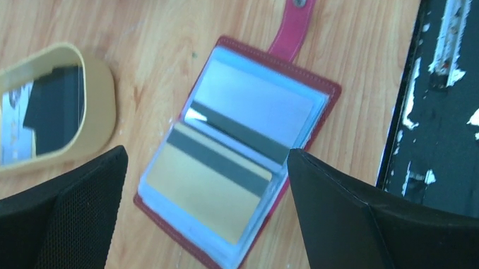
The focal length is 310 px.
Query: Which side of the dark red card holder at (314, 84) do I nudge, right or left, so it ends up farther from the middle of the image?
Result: Left.
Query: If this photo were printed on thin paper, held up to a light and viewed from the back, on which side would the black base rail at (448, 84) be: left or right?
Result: Left.
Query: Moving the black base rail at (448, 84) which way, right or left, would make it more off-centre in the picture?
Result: Right.
